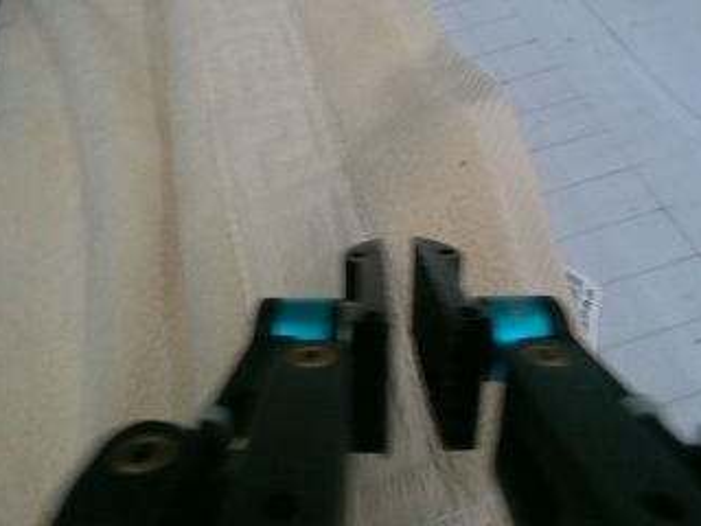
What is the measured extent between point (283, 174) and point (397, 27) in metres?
0.09

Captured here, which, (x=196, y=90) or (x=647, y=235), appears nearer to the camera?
(x=647, y=235)

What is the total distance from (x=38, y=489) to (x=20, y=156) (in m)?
0.14

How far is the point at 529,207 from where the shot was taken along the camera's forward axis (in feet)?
0.52

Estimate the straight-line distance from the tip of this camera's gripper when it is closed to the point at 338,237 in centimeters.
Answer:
5.1

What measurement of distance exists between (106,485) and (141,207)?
148 millimetres

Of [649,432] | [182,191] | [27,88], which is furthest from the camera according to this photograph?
[27,88]

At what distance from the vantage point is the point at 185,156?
18.9cm

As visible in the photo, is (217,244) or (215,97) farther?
(215,97)

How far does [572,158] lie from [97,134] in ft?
0.62

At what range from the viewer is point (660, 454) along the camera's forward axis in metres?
0.05

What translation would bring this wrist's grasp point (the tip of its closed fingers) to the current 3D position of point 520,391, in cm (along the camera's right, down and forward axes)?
(1.6, 1.1, -4.6)

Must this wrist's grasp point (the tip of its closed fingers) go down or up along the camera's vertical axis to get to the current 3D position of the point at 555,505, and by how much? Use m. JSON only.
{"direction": "down", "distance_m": 0.023}

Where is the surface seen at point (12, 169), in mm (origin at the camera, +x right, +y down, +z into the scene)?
(-139, -38, 193)

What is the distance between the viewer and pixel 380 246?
11.4 cm

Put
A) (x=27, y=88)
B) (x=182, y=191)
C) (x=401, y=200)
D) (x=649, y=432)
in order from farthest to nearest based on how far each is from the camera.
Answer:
(x=27, y=88) > (x=182, y=191) > (x=401, y=200) > (x=649, y=432)

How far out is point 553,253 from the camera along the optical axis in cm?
15.0

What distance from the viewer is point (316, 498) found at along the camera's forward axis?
1.85 inches

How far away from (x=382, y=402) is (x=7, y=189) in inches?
7.34

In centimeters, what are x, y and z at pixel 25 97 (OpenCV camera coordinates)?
(-14.7, -7.5, 21.2)

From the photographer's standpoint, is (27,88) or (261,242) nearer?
(261,242)

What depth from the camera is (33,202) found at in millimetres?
186

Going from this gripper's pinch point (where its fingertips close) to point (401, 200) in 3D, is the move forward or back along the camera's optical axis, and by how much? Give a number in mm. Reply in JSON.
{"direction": "forward", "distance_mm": 45}

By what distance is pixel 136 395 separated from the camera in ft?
0.46

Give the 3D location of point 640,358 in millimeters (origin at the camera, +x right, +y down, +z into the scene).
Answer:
(86, 28, 141)

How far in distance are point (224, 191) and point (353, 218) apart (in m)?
0.05

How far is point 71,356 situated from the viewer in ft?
0.51
